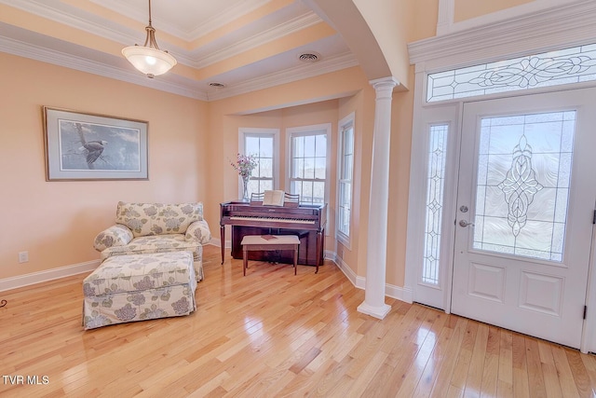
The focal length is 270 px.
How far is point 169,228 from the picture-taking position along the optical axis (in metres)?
3.67

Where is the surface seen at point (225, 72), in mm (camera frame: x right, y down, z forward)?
(-1005, -1763, 3689)

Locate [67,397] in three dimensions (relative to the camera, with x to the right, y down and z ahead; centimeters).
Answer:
(-137, 118, 158)

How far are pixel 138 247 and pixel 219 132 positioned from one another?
2.39 meters

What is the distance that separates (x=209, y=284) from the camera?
10.5 ft

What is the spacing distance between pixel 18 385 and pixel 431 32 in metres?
4.20

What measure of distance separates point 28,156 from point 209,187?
93.7 inches

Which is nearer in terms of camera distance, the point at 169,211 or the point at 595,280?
the point at 595,280

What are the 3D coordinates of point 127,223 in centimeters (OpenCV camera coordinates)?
(-225, 32, 350)

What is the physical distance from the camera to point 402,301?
9.26 feet

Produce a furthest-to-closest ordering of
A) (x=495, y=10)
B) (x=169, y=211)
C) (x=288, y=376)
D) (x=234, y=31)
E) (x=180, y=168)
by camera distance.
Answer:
(x=180, y=168), (x=169, y=211), (x=234, y=31), (x=495, y=10), (x=288, y=376)

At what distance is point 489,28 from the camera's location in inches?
87.4

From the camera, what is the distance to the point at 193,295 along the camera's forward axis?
8.31ft

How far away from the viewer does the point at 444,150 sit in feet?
8.46

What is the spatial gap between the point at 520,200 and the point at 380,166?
46.3 inches

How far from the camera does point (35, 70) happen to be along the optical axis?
305 centimetres

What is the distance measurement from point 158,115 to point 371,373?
4339 millimetres

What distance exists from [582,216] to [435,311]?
1.41m

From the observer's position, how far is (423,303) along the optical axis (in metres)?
2.76

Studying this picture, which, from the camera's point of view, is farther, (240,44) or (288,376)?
(240,44)

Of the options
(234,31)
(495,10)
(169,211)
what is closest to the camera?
(495,10)

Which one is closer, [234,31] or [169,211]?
[234,31]

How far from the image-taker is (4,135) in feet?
9.49
